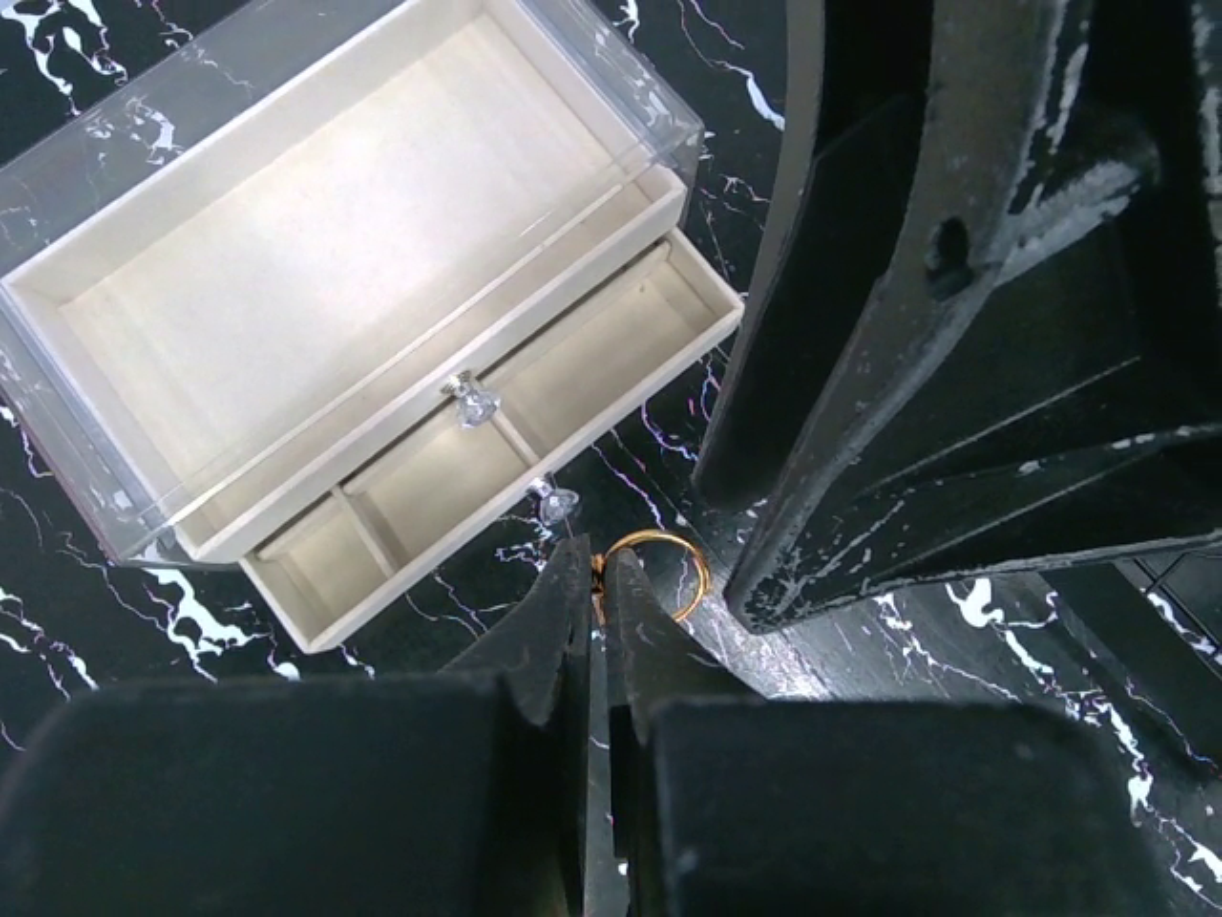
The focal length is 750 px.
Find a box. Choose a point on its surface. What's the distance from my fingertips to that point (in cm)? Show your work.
Where the fingertips would meet: pixel (604, 562), depth: about 14.9 cm
Box: pixel (430, 191), depth: about 29.7 cm
Ahead = object depth - fingertip depth = 29.7 - 14.9 = 14.8 cm
Right of the fingertips: about -7.1 cm
Down from the fingertips: about -12.9 cm
Total distance = sqrt(ahead^2 + right^2 + down^2) = sqrt(14.8^2 + (-7.1)^2 + (-12.9)^2) = 20.9 cm
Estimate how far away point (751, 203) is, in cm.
35.5
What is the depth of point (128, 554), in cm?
22.6
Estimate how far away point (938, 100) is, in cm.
7.7
